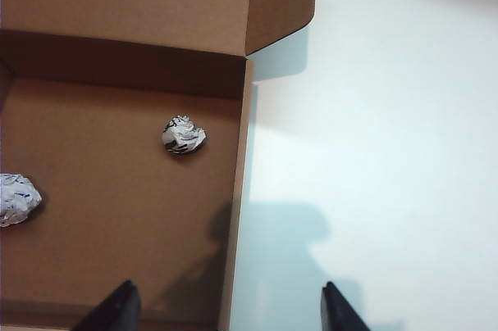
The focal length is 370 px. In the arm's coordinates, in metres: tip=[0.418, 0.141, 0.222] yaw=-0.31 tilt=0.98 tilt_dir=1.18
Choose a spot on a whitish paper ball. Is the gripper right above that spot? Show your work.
Whitish paper ball: pixel (20, 197)
Where the gripper would land: (225, 309)
Gap right in the image ~ -0.146 m
Gap up in the image ~ 0.069 m
Image right, in the arm's axes = (cos(yaw), sin(yaw)) = (cos(-0.31), sin(-0.31)) = (0.952, -0.305)
Image up, in the arm's axes = (-sin(yaw), cos(yaw)) = (0.305, 0.952)
Move = gap right * image right + gap up * image up = -0.146 * (0.952, -0.305) + 0.069 * (0.305, 0.952) = (-0.118, 0.110) m
Target = tip + move = (0.418, 0.141) + (-0.118, 0.110) = (0.300, 0.251) m
Distance to move = sqrt((-0.118)**2 + 0.110**2) = 0.161 m
Lined up (within 0.02 m)? 0.161 >= 0.02, so no
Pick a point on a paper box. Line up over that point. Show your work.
Paper box: pixel (119, 43)
Where the gripper would land: (225, 309)
Gap right in the image ~ -0.089 m
Gap up in the image ~ 0.176 m
Image right, in the arm's axes = (cos(yaw), sin(yaw)) = (cos(-0.31), sin(-0.31)) = (0.952, -0.305)
Image up, in the arm's axes = (-sin(yaw), cos(yaw)) = (0.305, 0.952)
Move = gap right * image right + gap up * image up = -0.089 * (0.952, -0.305) + 0.176 * (0.305, 0.952) = (-0.031, 0.195) m
Target = tip + move = (0.418, 0.141) + (-0.031, 0.195) = (0.387, 0.336) m
Distance to move = sqrt((-0.031)**2 + 0.195**2) = 0.197 m
Lined up to begin with (within 0.02 m)? 0.197 >= 0.02, so no
